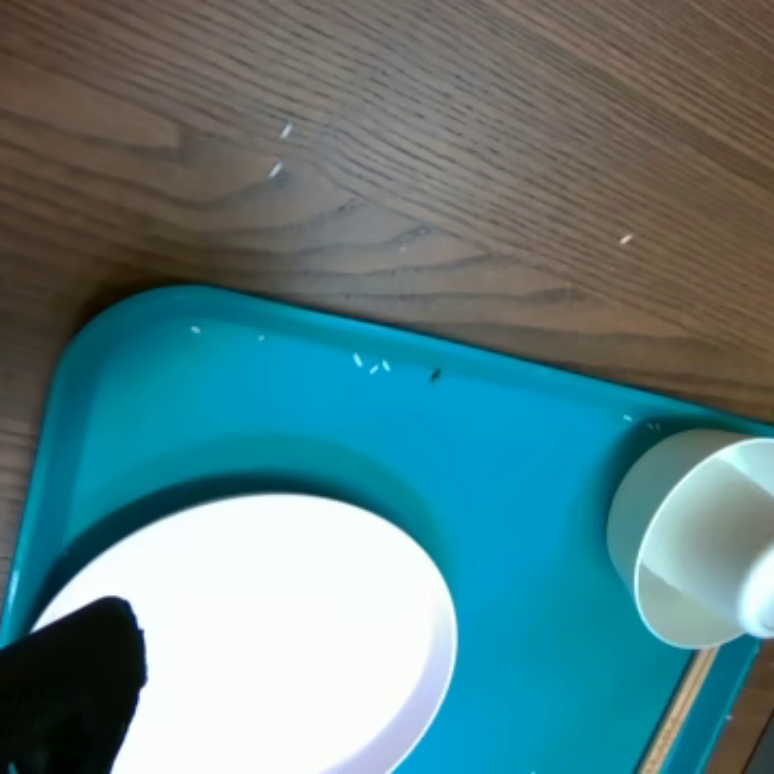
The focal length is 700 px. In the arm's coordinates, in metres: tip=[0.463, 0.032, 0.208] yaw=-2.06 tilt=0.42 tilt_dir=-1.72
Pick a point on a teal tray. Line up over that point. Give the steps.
Teal tray: at (228, 394)
Going straight down, the gripper lands at: (273, 322)
Gap right in the picture ≈ -0.019 m
Gap up in the picture ≈ -0.030 m
Picture right, in the arm's axes = (cos(yaw), sin(yaw)) = (cos(-2.06), sin(-2.06)) = (-0.470, -0.883)
Picture up, in the arm's axes = (-sin(yaw), cos(yaw)) = (0.883, -0.470)
Move = gap right · picture right + gap up · picture up = -0.019 · (-0.470, -0.883) + (-0.030) · (0.883, -0.470) = (-0.018, 0.031) m
Target = tip + move = (0.463, 0.032) + (-0.018, 0.031) = (0.445, 0.063) m
Length of the move = √((-0.018)² + 0.031²) = 0.036 m
Lined up already (within 0.02 m)? 0.036 ≥ 0.02, so no
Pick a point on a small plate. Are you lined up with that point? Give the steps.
Small plate: at (287, 592)
Going straight down, the gripper lands at: (273, 322)
Gap right in the picture ≈ -0.004 m
Gap up in the picture ≈ -0.121 m
Picture right, in the arm's axes = (cos(yaw), sin(yaw)) = (cos(-2.06), sin(-2.06)) = (-0.470, -0.883)
Picture up, in the arm's axes = (-sin(yaw), cos(yaw)) = (0.883, -0.470)
Move = gap right · picture right + gap up · picture up = -0.004 · (-0.470, -0.883) + (-0.121) · (0.883, -0.470) = (-0.105, 0.060) m
Target = tip + move = (0.463, 0.032) + (-0.105, 0.060) = (0.358, 0.092) m
Length of the move = √((-0.105)² + 0.060²) = 0.121 m
Lined up (within 0.02 m)? 0.121 ≥ 0.02, so no
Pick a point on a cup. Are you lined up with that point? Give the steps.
Cup: at (721, 555)
Going straight down, the gripper lands at: (273, 322)
Gap right in the picture ≈ 0.181 m
Gap up in the picture ≈ -0.109 m
Picture right, in the arm's axes = (cos(yaw), sin(yaw)) = (cos(-2.06), sin(-2.06)) = (-0.470, -0.883)
Picture up, in the arm's axes = (-sin(yaw), cos(yaw)) = (0.883, -0.470)
Move = gap right · picture right + gap up · picture up = 0.181 · (-0.470, -0.883) + (-0.109) · (0.883, -0.470) = (-0.181, -0.109) m
Target = tip + move = (0.463, 0.032) + (-0.181, -0.109) = (0.282, -0.077) m
Length of the move = √((-0.181)² + (-0.109)²) = 0.211 m
Lined up (within 0.02 m)? 0.211 ≥ 0.02, so no
